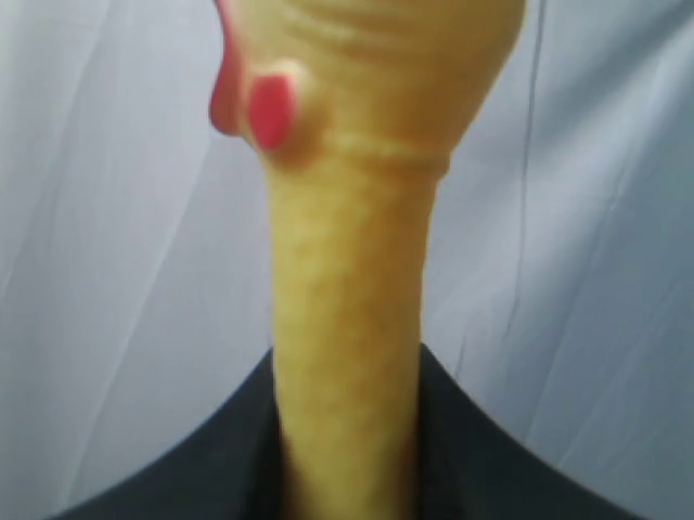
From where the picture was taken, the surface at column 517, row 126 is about 502 mm away.
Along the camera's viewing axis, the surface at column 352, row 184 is 75 mm out.
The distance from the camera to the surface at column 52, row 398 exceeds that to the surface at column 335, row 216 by 371 mm.
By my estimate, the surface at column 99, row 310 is 443 mm from the camera.
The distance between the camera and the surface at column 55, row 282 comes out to 439 mm.
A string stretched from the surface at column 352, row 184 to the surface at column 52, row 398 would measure 467 mm.
